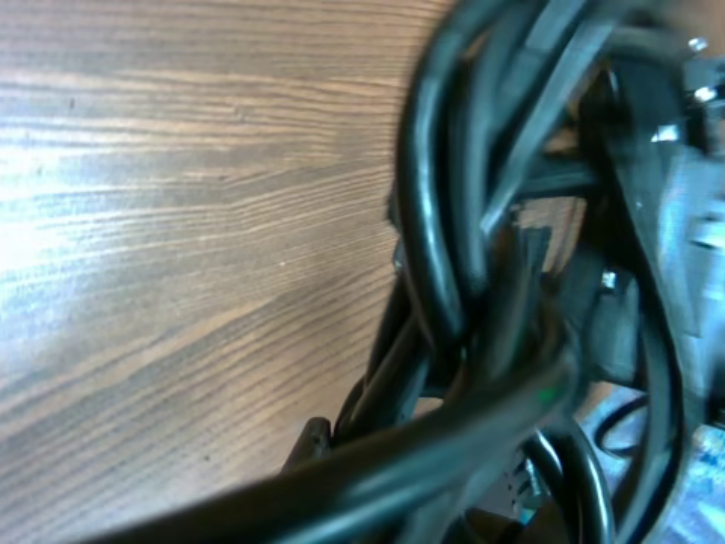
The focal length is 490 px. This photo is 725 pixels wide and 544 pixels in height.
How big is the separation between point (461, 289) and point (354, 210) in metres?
0.33

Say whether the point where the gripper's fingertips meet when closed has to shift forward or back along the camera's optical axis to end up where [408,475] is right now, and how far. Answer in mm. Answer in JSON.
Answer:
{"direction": "back", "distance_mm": 35}

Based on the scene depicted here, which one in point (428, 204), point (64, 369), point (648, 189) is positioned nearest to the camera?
point (428, 204)

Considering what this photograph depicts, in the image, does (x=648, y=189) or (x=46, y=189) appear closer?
(x=648, y=189)

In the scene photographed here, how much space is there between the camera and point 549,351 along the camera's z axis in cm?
8.0

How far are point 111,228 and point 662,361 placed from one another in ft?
0.94

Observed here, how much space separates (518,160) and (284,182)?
0.972 feet

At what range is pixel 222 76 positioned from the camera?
35.1 cm

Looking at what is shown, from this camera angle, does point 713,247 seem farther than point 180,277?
No

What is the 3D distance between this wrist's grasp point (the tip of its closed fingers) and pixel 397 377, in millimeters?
15

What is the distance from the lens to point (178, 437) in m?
0.30

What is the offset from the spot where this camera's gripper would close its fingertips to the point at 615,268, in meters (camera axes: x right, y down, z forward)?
(0.070, -0.035, 0.040)

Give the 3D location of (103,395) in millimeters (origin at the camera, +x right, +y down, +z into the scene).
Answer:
(-146, 70, 279)

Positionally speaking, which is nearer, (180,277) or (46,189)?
(46,189)

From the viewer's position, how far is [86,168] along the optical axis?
288 millimetres

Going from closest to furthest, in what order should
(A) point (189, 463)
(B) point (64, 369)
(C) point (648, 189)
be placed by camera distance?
(C) point (648, 189), (B) point (64, 369), (A) point (189, 463)

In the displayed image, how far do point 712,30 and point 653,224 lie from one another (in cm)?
69.6

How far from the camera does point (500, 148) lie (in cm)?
9.5

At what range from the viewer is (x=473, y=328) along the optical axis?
9.1 cm

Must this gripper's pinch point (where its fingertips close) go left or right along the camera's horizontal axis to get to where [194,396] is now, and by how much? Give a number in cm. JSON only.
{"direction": "left", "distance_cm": 10.7}

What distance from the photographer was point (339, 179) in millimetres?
408

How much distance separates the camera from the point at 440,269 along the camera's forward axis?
0.09 meters

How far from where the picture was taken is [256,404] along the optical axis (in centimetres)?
33.7

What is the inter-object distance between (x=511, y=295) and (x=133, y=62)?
31.4 cm

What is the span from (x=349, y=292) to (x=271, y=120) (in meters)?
0.15

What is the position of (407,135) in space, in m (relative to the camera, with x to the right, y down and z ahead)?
(0.008, -0.025, 0.091)

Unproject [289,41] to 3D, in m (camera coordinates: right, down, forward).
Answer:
(-0.058, -0.184, 0.392)
